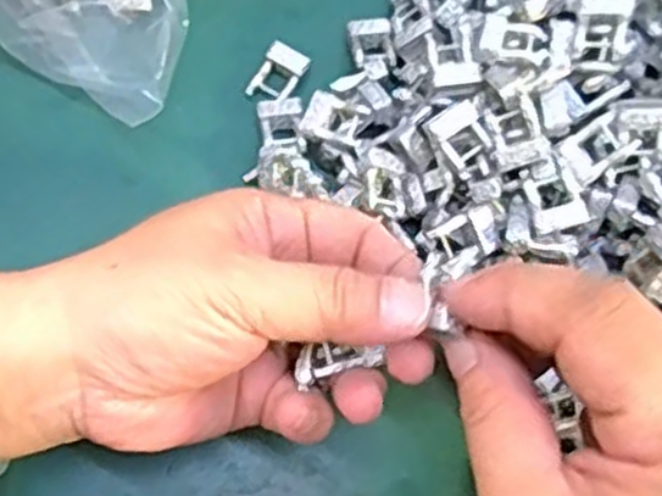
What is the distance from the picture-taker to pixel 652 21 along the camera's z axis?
1.061 ft

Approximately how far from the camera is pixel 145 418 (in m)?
0.250

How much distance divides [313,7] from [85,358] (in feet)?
0.607

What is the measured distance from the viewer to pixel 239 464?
0.307 m

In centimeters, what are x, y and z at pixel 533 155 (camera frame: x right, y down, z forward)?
(6.5, -3.0, 30.5)

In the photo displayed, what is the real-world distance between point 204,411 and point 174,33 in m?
0.150

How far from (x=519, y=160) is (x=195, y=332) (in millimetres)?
131

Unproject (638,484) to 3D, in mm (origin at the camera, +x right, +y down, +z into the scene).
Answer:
(66, 52, 206)

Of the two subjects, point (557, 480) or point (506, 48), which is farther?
point (506, 48)

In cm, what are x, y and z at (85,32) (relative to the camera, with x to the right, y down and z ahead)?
(-9.0, -7.9, 32.3)

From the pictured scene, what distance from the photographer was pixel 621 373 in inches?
8.24

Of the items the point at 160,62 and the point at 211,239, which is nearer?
the point at 211,239

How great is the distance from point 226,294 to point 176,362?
0.91 inches

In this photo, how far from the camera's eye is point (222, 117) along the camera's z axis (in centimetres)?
34.4

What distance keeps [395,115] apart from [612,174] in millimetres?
75

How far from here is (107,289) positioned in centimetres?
23.6

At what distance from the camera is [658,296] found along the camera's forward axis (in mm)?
309

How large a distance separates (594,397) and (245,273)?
0.295ft

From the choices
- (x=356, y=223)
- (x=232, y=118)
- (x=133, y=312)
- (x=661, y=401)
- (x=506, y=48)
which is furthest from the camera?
(x=232, y=118)

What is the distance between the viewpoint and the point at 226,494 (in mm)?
303

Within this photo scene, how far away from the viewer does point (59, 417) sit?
0.248 meters

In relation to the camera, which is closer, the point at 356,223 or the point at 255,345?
the point at 255,345

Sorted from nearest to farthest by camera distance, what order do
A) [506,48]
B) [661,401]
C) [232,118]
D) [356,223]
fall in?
[661,401], [356,223], [506,48], [232,118]
